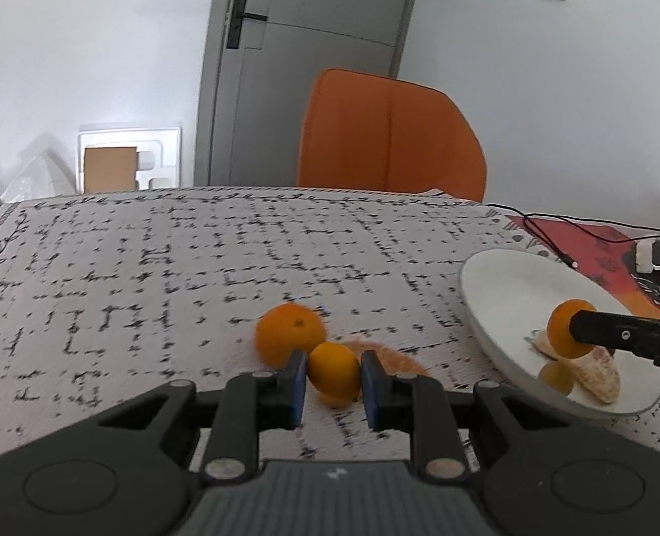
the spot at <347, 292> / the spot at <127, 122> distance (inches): 58.5
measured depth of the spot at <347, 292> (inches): 11.5
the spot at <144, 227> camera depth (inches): 12.9
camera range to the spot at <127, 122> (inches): 52.1
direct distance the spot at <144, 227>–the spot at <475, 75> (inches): 49.8
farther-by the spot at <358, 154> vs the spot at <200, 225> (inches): 14.9
